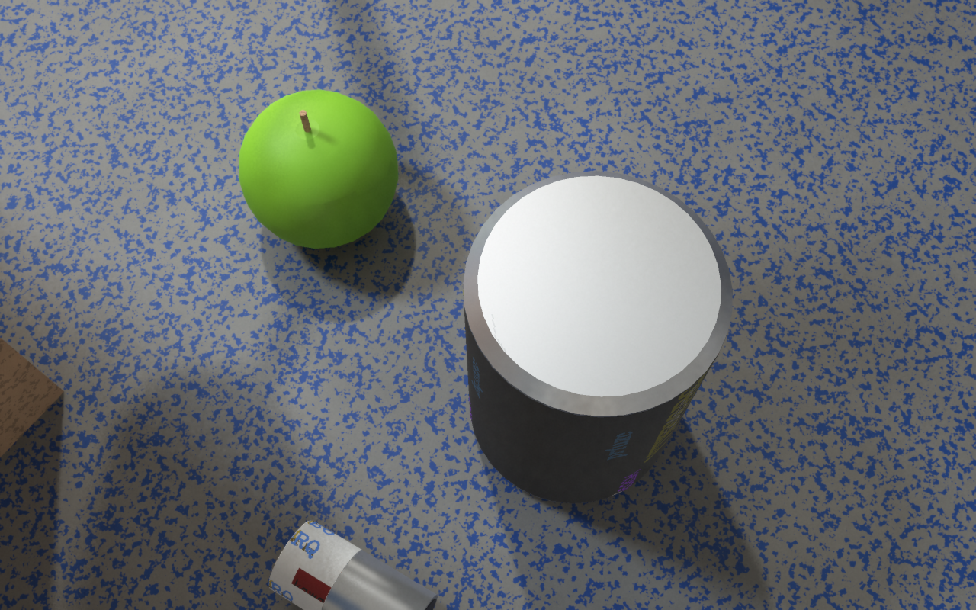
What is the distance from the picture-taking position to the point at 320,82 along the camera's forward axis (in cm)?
43.5

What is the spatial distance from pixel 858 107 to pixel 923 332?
4.05 inches

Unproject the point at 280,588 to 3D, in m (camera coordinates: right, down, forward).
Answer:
(-0.067, 0.092, 0.331)

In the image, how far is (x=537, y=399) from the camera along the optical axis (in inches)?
10.49

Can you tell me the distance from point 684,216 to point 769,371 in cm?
12.1

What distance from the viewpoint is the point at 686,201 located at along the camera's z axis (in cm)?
41.1

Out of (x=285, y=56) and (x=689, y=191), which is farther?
(x=285, y=56)

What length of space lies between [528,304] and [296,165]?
125 millimetres

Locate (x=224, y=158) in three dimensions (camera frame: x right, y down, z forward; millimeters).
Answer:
(-109, -60, 420)

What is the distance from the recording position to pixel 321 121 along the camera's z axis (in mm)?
362

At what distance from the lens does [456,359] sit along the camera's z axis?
1.261ft

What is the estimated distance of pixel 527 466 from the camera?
328 millimetres

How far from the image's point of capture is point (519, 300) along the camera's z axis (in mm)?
274

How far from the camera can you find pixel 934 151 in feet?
1.38

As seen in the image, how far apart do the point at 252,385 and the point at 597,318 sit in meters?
0.16

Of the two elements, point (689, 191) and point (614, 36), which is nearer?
point (689, 191)

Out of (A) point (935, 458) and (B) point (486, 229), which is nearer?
(B) point (486, 229)
